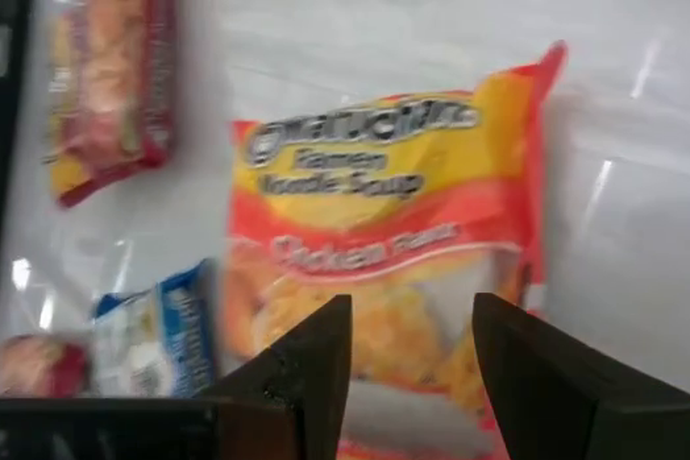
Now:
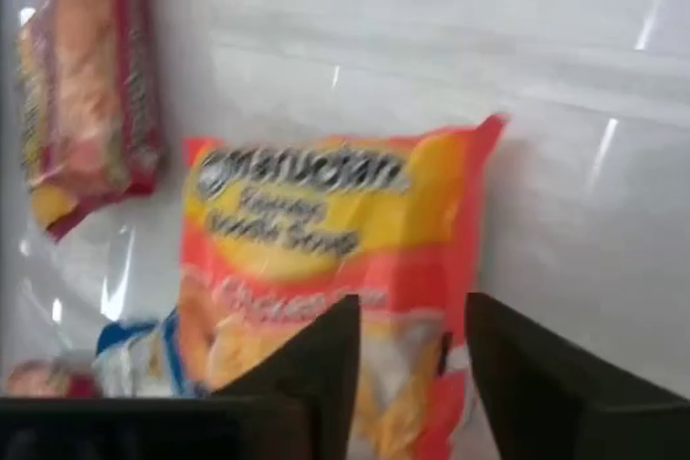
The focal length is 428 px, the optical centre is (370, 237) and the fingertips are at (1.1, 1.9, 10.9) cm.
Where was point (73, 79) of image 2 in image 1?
[102, 60]
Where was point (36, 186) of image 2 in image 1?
[54, 157]
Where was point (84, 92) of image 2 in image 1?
[111, 71]
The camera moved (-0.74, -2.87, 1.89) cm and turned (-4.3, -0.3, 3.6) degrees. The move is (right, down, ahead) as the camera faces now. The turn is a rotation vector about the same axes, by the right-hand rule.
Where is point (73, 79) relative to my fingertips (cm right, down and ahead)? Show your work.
In image 1: (102, 60)
Lens distortion: small
With the camera's turn undone = (102, 60) rotated by (4.3, 0.3, -3.6) degrees = (84, 40)
Shift in y = 40 - 79 = -39 px
Pixels from centre = 40 - 237 = -197 px
Depth = (focal length * move down - pixels from centre * move ahead) / shift = (428 * (-2.87) - (-197) * 1.89) / (-39) = (-1228.36 - (-372.33)) / (-39) = -856.03 / (-39) = 21.9 cm
Right of the camera ≈ -15.4 cm
Down from the camera ≈ -8.2 cm
Offset = (right, down, depth) - fingertips = (-15.4, -8.2, 21.9) - (1.1, 1.9, 10.9) = (-16.5, -10.1, 11.0) cm
Is that point where the fingertips would close? no
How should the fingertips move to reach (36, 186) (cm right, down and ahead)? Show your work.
In image 1: (54, 157)
Lens distortion: small
With the camera's turn undone = (54, 157) rotated by (4.3, 0.3, -3.6) degrees = (47, 144)
Shift in y = 144 - 186 = -42 px
Pixels from centre = 144 - 237 = -93 px
Depth = (focal length * move down - pixels from centre * move ahead) / shift = (428 * (-2.87) - (-93) * 1.89) / (-42) = (-1228.36 - (-175.77)) / (-42) = -1052.59 / (-42) = 25.1 cm
Right of the camera ≈ -19.9 cm
Down from the camera ≈ -3.0 cm
Offset = (right, down, depth) - fingertips = (-19.9, -3.0, 25.1) - (1.1, 1.9, 10.9) = (-21.0, -4.9, 14.2) cm
Is that point where the fingertips would close? no
